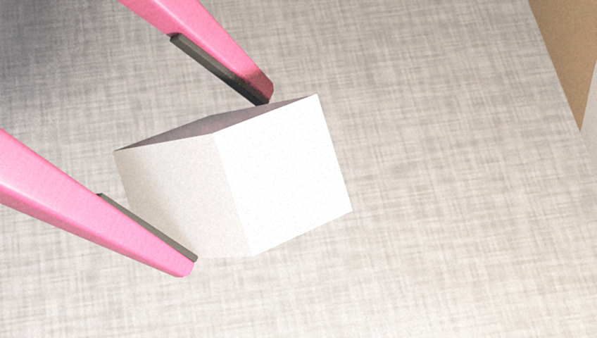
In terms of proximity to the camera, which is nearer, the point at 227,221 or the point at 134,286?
the point at 227,221

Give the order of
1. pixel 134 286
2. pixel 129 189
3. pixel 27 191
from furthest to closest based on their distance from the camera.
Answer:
pixel 134 286
pixel 129 189
pixel 27 191

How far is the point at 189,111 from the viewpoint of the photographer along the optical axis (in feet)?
2.38

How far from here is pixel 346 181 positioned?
69.6 cm

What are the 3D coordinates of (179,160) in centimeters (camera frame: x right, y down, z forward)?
(-3.5, -0.3, 39.4)

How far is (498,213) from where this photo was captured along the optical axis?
68.4 centimetres

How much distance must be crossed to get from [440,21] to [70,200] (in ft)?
1.42

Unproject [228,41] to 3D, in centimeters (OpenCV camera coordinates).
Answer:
(-2.1, -3.9, 41.1)

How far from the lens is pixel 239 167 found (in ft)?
1.25

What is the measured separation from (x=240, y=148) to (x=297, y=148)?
20 millimetres

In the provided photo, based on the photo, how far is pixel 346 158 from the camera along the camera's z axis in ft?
2.31

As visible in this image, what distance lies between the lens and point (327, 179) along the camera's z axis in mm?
399

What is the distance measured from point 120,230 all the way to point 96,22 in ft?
1.31

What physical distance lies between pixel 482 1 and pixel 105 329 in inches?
11.76

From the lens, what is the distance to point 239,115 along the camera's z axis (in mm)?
411

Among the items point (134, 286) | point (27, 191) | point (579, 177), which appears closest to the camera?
point (27, 191)

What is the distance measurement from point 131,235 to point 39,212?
29 millimetres

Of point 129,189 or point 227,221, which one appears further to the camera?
point 129,189

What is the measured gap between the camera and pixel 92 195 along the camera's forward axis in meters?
0.38

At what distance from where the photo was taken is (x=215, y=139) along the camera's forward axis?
376 millimetres

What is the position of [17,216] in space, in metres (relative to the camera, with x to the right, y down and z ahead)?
(-0.142, 0.024, 0.679)

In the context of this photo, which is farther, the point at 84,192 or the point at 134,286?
the point at 134,286
